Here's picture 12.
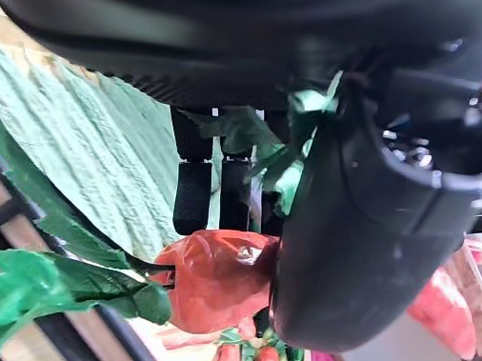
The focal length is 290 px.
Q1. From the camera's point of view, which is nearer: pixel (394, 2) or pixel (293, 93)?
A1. Pixel (394, 2)

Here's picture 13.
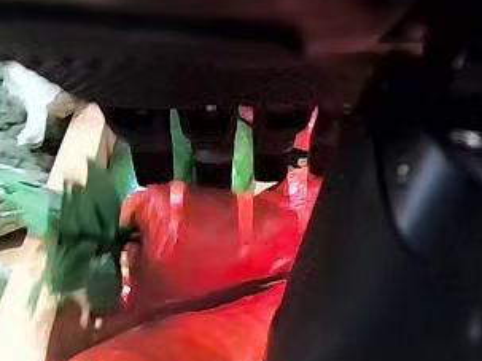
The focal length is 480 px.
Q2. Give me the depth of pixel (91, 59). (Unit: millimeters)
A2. 66 mm

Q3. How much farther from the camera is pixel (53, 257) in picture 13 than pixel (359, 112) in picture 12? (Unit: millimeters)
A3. 70 mm

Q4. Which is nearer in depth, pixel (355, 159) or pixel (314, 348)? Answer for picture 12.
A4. Pixel (355, 159)

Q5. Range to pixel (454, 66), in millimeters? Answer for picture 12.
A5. 46 mm

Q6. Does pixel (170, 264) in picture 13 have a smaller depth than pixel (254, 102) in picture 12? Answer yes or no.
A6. No

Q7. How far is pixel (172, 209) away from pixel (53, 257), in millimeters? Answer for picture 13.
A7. 35 mm

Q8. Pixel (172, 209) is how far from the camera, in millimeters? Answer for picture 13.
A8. 139 mm

